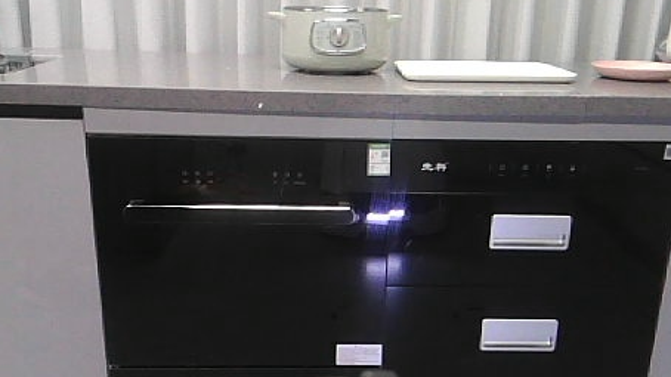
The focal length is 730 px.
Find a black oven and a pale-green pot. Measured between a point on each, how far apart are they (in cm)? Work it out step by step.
Black oven: at (241, 271), depth ≈ 150.3 cm
Pale-green pot: at (334, 40), depth ≈ 155.4 cm
Gap across the image ≈ 52.4 cm
Depth gap = 155.4 - 150.3 = 5.1 cm
Total distance = √(gap across the image² + depth gap²) = √(52.4² + 5.1²) = 52.6 cm
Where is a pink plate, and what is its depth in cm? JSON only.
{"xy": [637, 70], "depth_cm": 160.7}
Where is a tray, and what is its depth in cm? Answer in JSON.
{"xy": [485, 70], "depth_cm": 168.5}
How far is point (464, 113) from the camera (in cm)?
140.3
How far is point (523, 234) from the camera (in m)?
1.504
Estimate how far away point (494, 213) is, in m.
1.486
